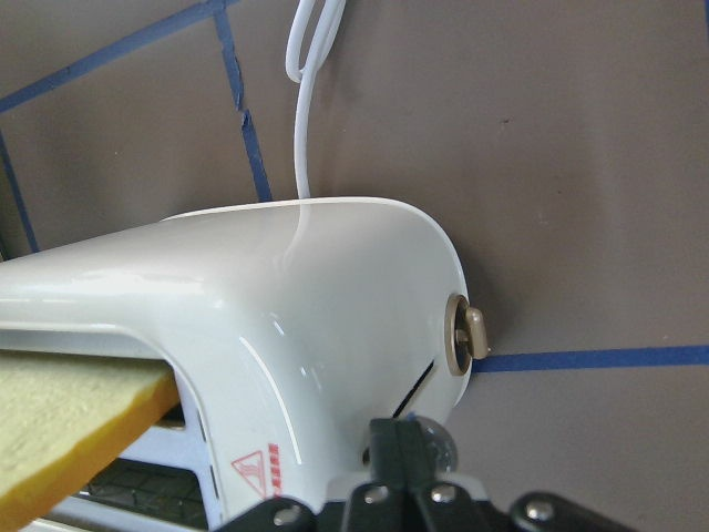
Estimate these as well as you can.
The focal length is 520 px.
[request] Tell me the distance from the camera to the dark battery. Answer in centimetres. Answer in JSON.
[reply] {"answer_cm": null}
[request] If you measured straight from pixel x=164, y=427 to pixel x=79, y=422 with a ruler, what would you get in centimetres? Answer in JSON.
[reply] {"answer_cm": 2.7}
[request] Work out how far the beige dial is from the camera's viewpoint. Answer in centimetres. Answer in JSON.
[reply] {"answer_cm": 23.7}
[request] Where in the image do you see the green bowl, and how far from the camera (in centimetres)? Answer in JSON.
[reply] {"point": null, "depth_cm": null}
